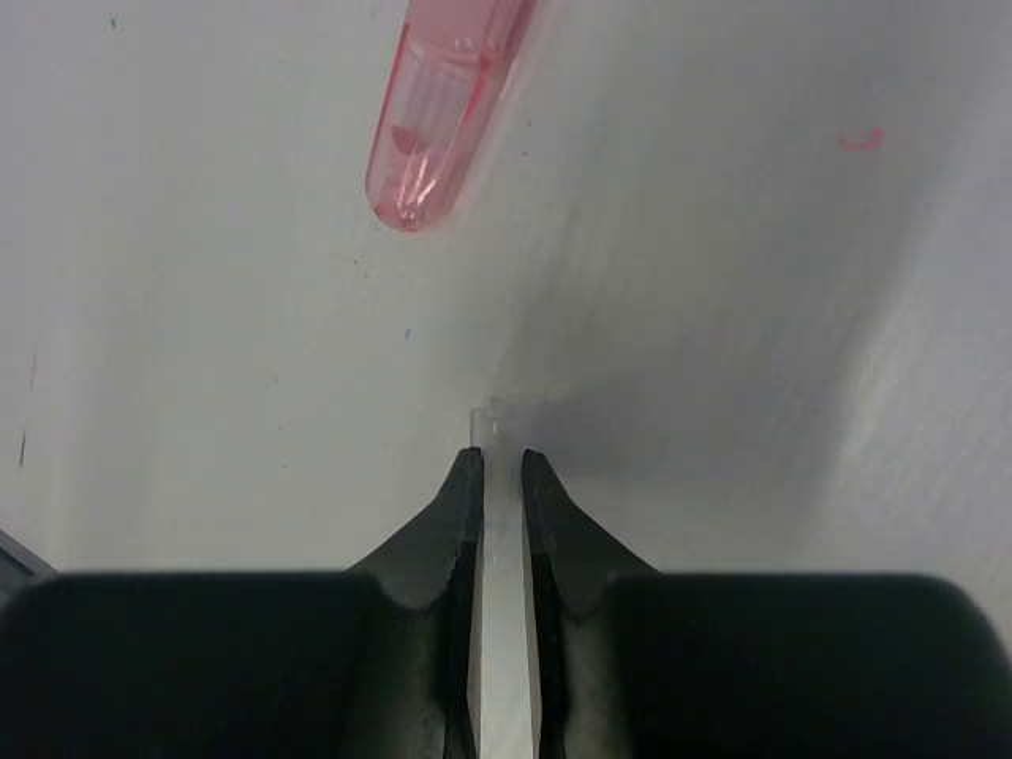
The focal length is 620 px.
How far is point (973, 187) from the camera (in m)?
0.110
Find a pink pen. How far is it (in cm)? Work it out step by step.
Location: (459, 46)
Endpoints: (387, 85), (488, 123)
Size in the image = sqrt((488 - 387)**2 + (123 - 85)**2) = 108 px
True size ~ 2.5 cm
Distance from the camera = focal length * true size / size in the image = 620 * 2.5 / 108 = 14.4 cm
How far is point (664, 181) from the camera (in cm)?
13.0
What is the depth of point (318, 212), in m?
0.164
